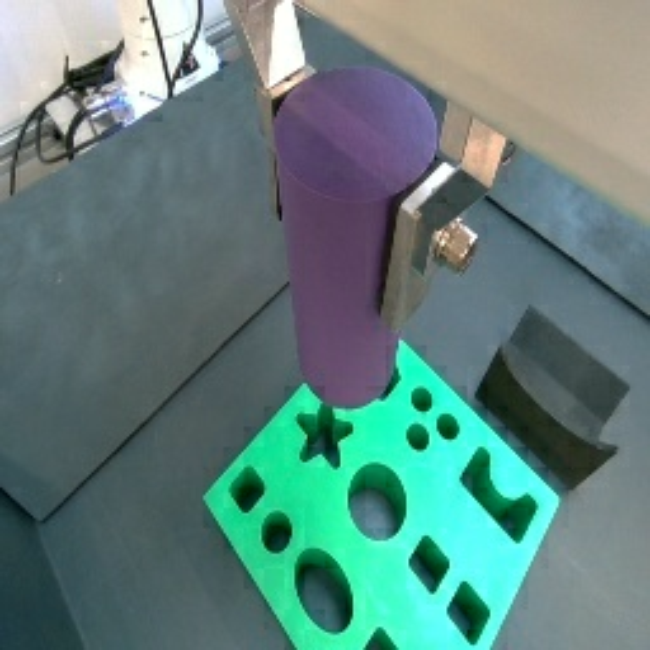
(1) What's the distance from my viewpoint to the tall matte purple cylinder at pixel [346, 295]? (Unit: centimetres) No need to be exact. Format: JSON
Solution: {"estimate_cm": 13}
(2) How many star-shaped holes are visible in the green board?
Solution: There is one star-shaped hole.
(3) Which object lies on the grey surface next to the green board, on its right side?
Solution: A dark block with a curved face
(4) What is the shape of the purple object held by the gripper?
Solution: A cylinder
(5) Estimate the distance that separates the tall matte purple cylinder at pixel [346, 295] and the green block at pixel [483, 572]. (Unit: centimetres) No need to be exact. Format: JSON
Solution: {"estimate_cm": 28}
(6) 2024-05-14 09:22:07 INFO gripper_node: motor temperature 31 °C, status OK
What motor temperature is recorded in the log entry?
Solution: The recorded motor temperature is 31 °C.
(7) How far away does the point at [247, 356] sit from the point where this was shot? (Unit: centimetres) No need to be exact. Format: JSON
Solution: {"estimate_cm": 48}
